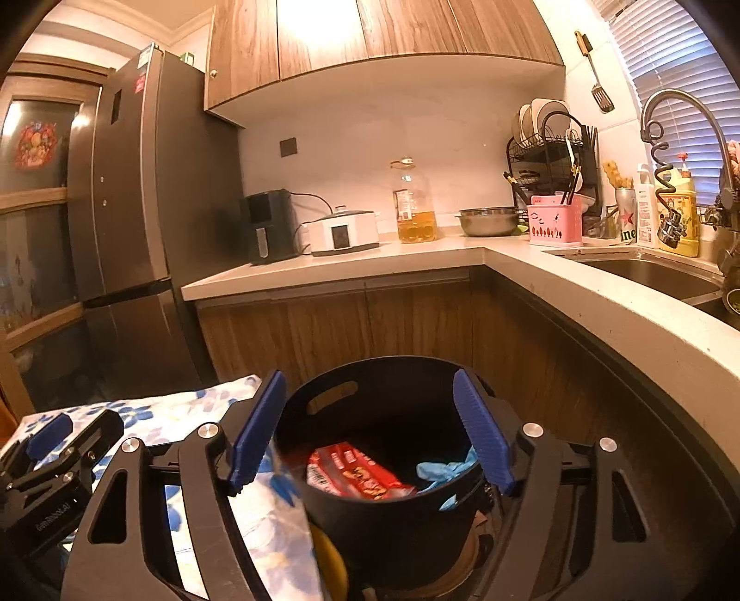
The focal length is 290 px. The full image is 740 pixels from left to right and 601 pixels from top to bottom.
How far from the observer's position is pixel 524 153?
987mm

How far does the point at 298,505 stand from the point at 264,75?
1308 millimetres

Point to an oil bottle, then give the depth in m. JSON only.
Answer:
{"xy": [414, 204], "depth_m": 1.041}

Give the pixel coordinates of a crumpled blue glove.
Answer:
[447, 469]

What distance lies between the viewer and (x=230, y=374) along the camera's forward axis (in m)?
0.950

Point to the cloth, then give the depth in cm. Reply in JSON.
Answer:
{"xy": [157, 416], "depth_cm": 38.3}

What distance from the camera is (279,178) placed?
127.1 cm

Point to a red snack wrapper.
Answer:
(356,472)

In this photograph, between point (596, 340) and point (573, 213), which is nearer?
point (596, 340)

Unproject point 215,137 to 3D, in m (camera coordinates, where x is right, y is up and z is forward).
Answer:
(-0.699, 0.753, 1.012)

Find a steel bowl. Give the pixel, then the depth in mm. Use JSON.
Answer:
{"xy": [488, 222], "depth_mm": 999}

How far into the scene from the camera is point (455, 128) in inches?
44.09

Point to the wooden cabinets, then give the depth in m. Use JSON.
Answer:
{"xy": [333, 328], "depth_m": 0.844}

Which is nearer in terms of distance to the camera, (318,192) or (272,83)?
(272,83)

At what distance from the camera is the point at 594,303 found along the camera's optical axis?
24.0 centimetres

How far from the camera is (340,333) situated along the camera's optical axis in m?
0.845

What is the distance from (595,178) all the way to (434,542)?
1177 millimetres

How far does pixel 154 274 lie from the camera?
728mm

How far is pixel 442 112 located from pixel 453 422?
1.328 meters

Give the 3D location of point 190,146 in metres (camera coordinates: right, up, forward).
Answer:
(-0.710, 0.626, 0.855)

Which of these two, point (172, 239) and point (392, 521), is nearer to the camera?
point (392, 521)

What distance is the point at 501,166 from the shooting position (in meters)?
1.146

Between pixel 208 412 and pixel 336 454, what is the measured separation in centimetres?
25.1
